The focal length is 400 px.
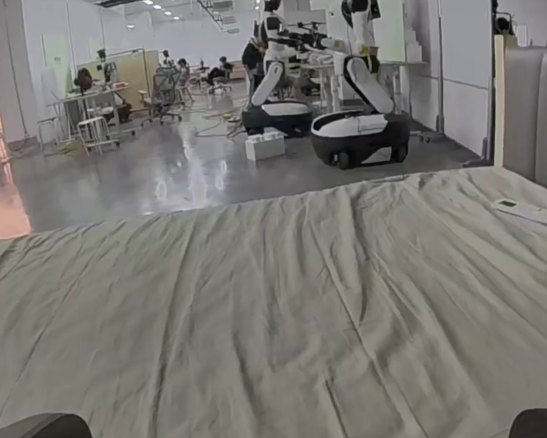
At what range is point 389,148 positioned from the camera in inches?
107.99

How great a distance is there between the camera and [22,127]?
230.78 inches

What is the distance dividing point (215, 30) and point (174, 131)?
2515 mm

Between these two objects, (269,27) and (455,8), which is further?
(269,27)

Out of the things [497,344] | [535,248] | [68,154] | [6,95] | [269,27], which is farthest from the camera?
[6,95]

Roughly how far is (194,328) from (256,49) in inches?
178.27

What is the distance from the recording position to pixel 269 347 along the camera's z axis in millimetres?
487

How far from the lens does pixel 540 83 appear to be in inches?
30.31

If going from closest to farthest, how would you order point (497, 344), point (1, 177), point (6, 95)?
1. point (497, 344)
2. point (1, 177)
3. point (6, 95)

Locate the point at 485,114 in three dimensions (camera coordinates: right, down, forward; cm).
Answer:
(142.7, -72.4, 241.7)

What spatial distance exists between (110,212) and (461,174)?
2487 millimetres

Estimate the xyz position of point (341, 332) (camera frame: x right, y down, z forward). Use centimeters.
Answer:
(8.6, 14.6, 49.5)

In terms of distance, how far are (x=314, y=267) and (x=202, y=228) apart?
1.020ft

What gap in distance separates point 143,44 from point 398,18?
496.1 centimetres

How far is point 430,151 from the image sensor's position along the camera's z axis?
299.0cm

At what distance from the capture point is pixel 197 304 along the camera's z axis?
1.942ft

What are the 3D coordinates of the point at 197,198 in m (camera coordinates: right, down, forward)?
(-0.529, -0.143, 2.760)

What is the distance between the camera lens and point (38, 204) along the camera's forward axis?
129.41 inches

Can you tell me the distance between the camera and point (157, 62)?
633.6cm

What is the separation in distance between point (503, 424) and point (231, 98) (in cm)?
660.4

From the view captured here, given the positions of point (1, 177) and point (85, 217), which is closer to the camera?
point (85, 217)

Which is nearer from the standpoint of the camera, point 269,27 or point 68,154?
point 269,27

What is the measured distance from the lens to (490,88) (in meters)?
2.255
